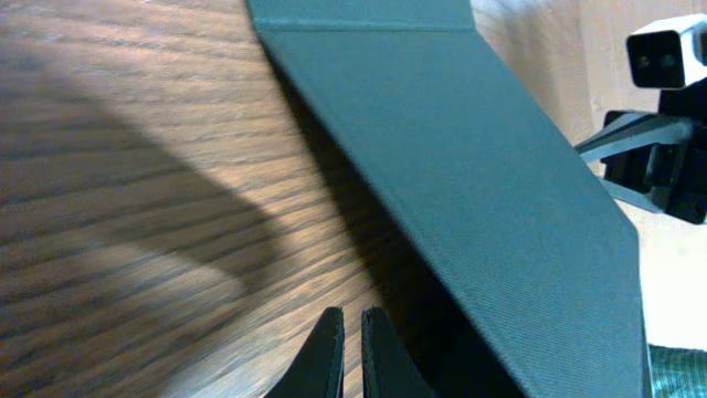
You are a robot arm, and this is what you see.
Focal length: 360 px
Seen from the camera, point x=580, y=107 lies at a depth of 65.6 cm.
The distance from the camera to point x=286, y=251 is 11.9 cm.
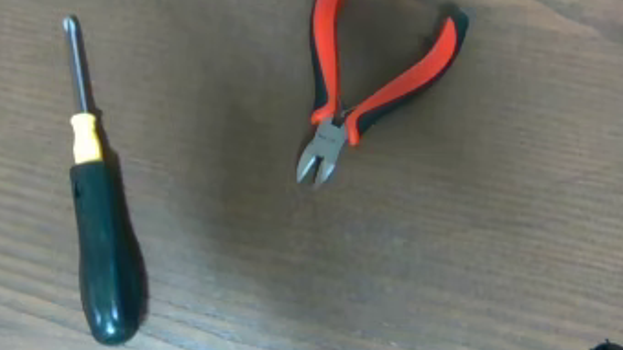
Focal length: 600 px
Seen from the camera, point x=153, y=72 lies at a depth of 27.8 cm.
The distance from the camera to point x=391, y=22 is 28.9 cm.
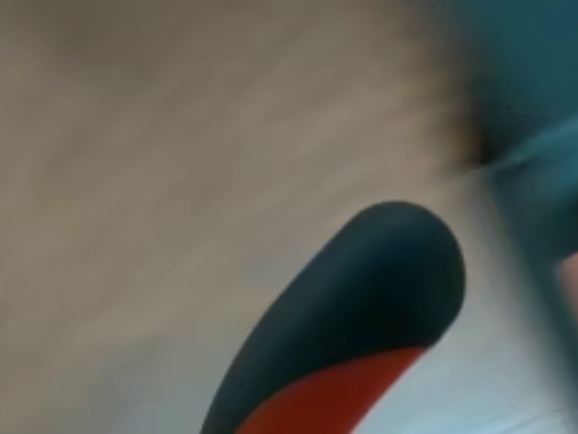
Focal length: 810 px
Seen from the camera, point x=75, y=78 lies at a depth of 30.4 cm.
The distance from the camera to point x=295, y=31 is 30.7 cm.
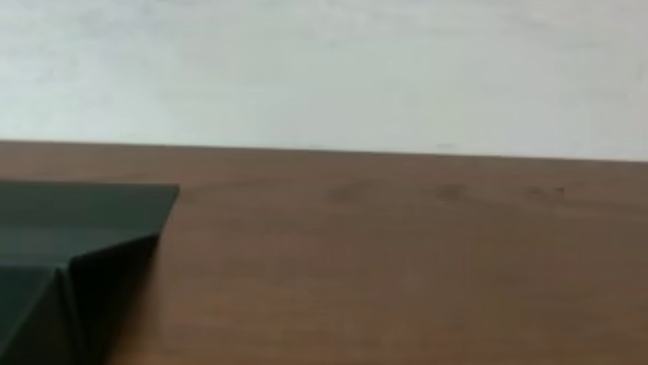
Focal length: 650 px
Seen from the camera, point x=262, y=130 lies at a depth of 61.1 cm.
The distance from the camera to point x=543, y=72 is 58.4 cm.
